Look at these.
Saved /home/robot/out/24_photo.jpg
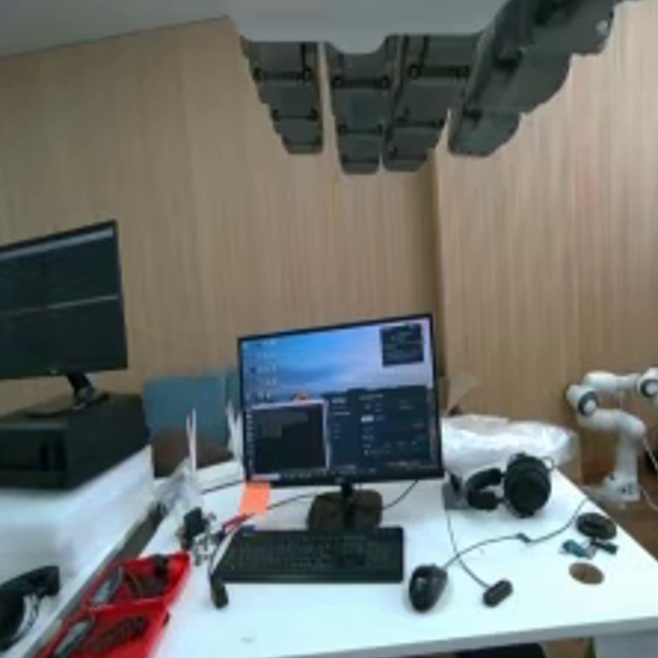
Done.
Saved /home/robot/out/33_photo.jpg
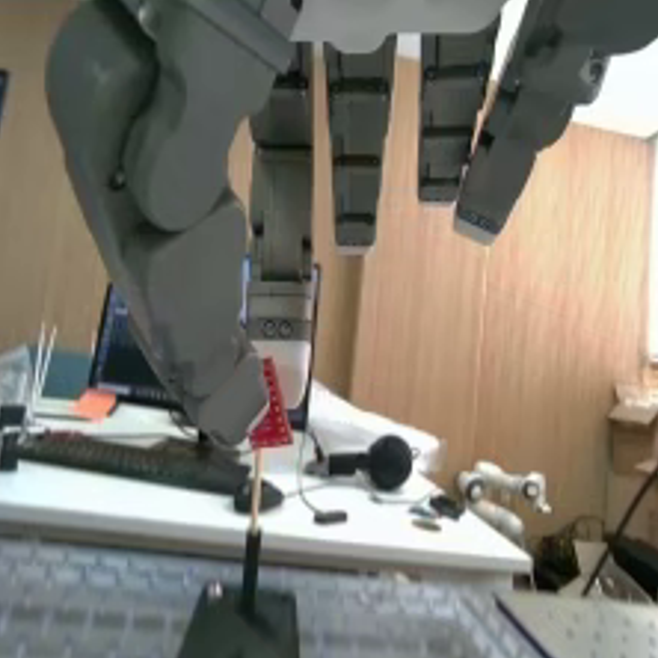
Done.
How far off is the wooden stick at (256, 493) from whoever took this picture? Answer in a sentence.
The camera is separated from the wooden stick at (256, 493) by 0.29 meters.

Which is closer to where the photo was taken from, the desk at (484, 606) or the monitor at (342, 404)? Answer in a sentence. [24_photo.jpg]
For the desk at (484, 606) versus the monitor at (342, 404), closer to the camera is the desk.

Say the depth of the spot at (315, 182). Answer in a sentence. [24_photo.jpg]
The spot at (315, 182) has a depth from the camera of 2.80 meters.

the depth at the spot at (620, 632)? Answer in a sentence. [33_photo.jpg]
The z-distance from the camera to the spot at (620, 632) is 0.34 meters.

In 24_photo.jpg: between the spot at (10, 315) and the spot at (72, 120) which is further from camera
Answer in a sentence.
Of the pair the spot at (10, 315) and the spot at (72, 120), the one farther out is the spot at (72, 120).

